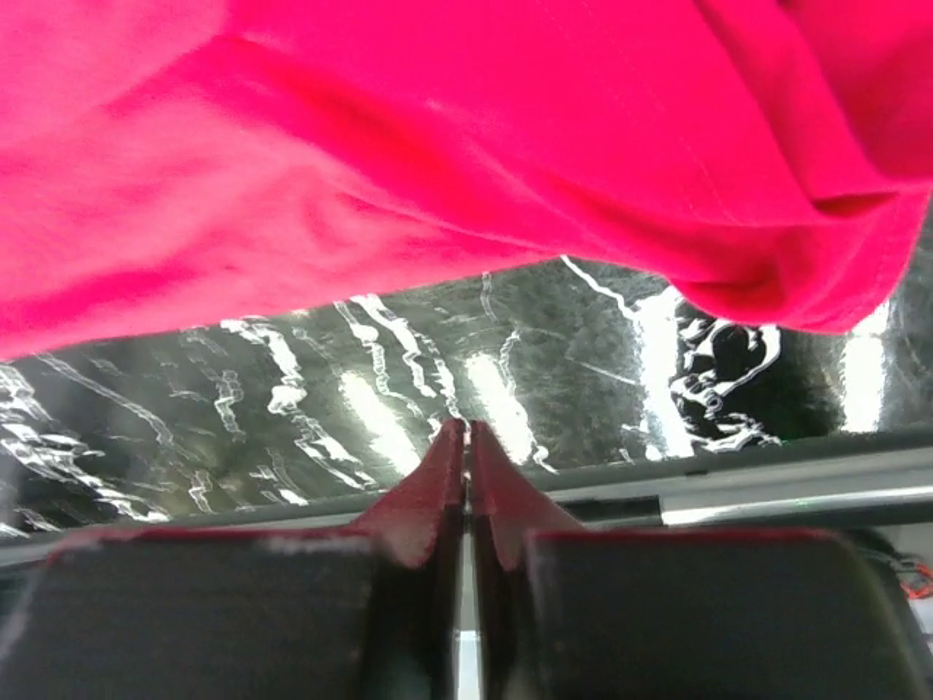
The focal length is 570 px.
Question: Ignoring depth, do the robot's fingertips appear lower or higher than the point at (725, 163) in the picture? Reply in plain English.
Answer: In the picture, the robot's fingertips appear lower than the point at (725, 163).

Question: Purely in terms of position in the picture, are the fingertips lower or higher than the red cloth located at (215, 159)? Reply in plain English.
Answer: In the picture, the fingertips appear lower than the red cloth located at (215, 159).

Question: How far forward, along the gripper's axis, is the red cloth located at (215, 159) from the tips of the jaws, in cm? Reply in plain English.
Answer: 7.0 cm.

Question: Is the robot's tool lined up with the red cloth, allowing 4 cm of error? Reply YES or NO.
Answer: NO

